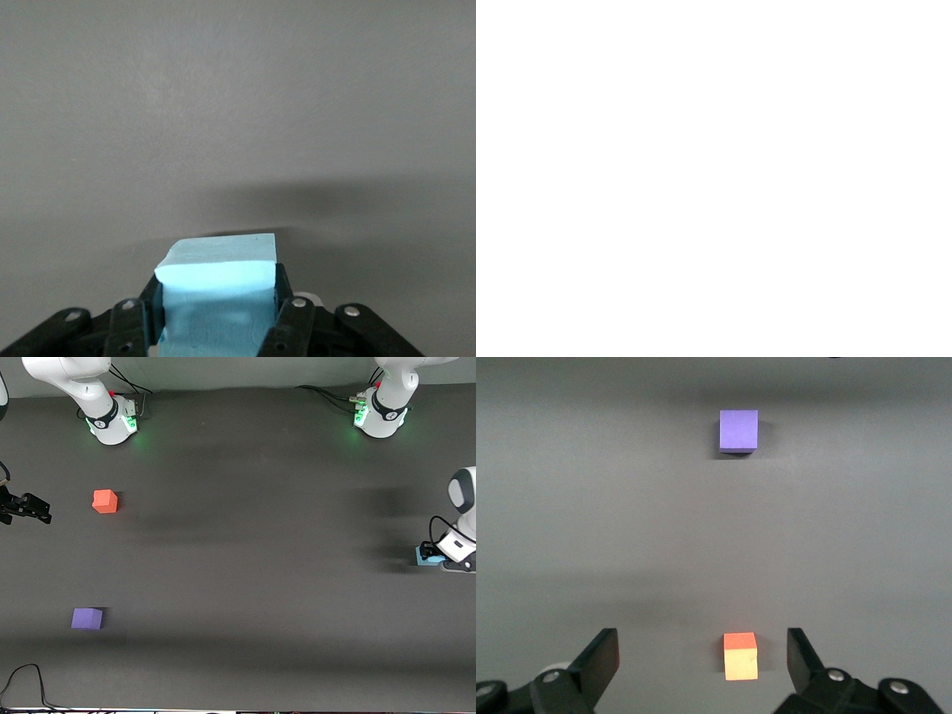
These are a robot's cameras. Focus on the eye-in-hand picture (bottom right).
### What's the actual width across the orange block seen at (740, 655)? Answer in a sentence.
A gripper closing on the orange block seen at (740, 655) needs an opening of about 62 millimetres.

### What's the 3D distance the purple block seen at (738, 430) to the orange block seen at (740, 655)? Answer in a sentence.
The purple block seen at (738, 430) and the orange block seen at (740, 655) are 398 millimetres apart.

